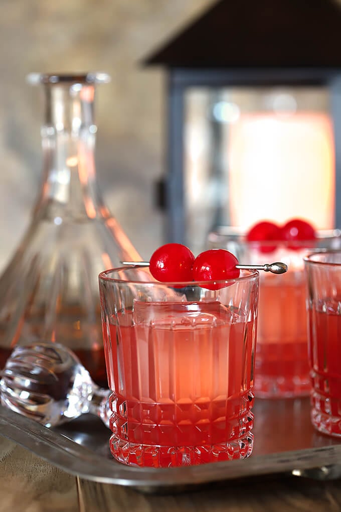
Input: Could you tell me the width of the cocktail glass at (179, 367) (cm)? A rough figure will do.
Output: ~7 centimetres.
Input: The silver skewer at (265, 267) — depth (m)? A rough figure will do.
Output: ~0.52 metres.
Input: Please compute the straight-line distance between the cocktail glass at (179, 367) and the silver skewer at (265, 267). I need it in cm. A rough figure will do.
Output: ~7 centimetres.
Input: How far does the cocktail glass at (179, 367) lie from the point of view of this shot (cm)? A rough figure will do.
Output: ~51 centimetres.
